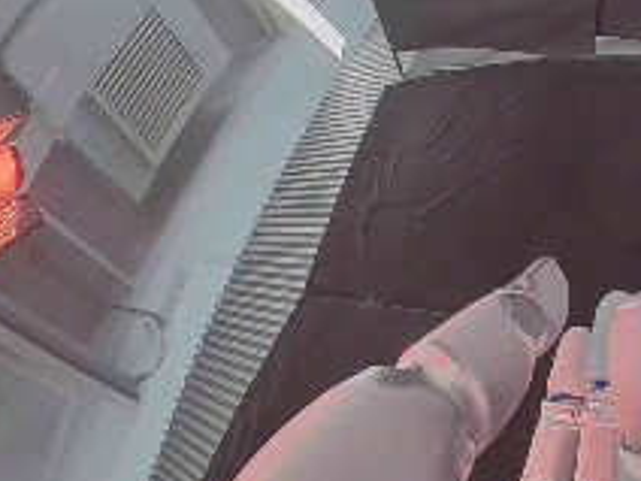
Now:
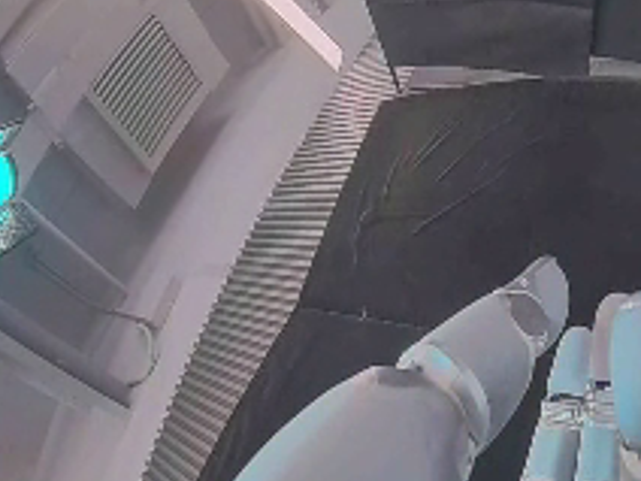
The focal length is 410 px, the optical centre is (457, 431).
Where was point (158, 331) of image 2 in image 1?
[166, 324]
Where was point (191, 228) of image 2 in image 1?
[197, 220]
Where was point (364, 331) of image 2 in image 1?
[370, 317]
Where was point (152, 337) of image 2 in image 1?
[160, 330]
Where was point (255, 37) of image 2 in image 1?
[256, 27]
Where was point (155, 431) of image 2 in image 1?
[164, 423]
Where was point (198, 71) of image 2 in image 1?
[199, 63]
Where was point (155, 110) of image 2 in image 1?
[158, 104]
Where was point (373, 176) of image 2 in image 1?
[378, 161]
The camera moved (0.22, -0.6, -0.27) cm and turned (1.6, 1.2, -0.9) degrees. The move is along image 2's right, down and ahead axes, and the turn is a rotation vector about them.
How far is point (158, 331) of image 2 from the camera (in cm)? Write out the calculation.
Same point in image 1: (166, 324)
Lens distortion: too large to triangulate
Depth ~ 141.6 cm
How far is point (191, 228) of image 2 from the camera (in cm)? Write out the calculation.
Same point in image 1: (197, 220)
Lens distortion: too large to triangulate
Depth ~ 153.1 cm
